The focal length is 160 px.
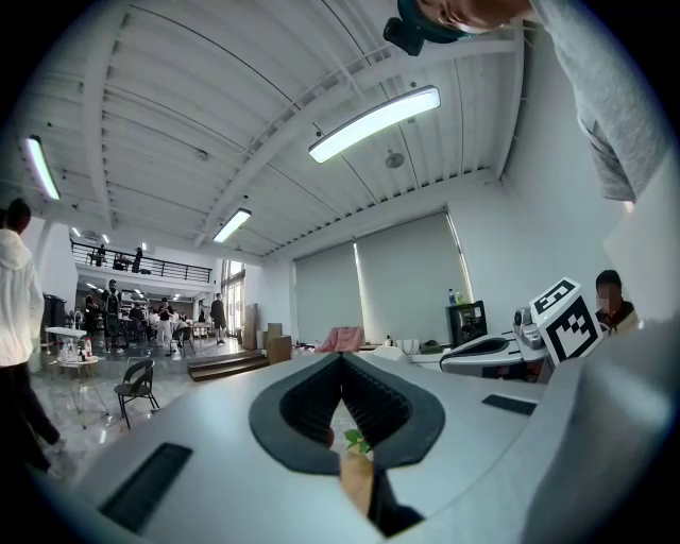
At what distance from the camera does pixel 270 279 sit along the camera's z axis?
4106 millimetres

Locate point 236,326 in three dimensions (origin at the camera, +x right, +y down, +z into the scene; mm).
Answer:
(-3257, 1681, 4555)

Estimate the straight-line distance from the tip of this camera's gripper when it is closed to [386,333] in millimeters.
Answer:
2755

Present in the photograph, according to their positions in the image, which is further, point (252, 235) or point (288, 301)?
point (288, 301)

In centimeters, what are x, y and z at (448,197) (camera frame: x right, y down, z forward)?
(171.2, -119.7, 205.3)

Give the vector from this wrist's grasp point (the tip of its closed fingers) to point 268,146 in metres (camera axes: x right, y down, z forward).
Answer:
(-0.698, -1.334, 1.167)

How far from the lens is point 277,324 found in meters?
3.74

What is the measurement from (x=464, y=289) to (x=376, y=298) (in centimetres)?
141.5

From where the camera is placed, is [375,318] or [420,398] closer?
[420,398]

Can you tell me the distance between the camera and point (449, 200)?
2071 mm

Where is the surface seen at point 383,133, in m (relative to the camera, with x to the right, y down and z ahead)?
(0.483, -1.511, 1.359)

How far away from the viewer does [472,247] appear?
6.106ft

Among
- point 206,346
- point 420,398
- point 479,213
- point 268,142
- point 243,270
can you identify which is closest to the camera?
point 420,398

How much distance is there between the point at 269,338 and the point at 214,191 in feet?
11.05

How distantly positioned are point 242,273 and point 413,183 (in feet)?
16.81

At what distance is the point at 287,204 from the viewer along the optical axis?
2.41 meters

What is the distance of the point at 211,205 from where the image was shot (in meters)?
2.04

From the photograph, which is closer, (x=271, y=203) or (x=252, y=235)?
(x=271, y=203)

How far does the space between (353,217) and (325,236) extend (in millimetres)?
679

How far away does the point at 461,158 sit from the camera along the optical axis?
1623 mm

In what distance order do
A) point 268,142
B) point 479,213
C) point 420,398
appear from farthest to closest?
1. point 479,213
2. point 268,142
3. point 420,398

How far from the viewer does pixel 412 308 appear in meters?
2.39

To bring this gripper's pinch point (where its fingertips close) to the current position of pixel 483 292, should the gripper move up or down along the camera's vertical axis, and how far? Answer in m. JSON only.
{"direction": "down", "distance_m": 0.190}

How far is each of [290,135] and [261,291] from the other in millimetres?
3935

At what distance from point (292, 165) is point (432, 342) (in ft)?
9.89

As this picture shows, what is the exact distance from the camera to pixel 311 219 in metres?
2.94

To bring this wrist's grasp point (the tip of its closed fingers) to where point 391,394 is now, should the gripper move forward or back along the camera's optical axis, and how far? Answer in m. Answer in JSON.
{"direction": "back", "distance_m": 0.041}
